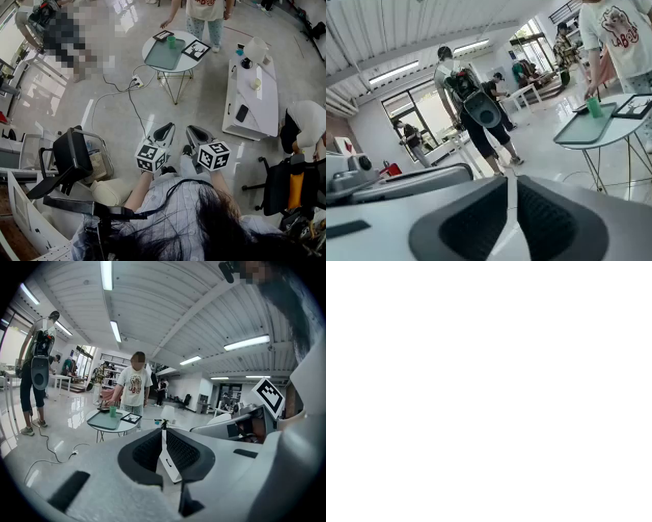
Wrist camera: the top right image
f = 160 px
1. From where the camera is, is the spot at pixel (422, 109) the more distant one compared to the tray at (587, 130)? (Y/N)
Y.
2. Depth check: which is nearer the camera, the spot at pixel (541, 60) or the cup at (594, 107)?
The cup at (594, 107).
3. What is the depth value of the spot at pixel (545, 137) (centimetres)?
Around 238.6 centimetres.
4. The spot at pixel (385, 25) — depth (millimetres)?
Around 2051 millimetres.
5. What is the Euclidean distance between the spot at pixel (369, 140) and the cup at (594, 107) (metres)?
Around 5.323 metres.
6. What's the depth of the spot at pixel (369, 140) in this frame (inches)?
Around 163.0 inches.
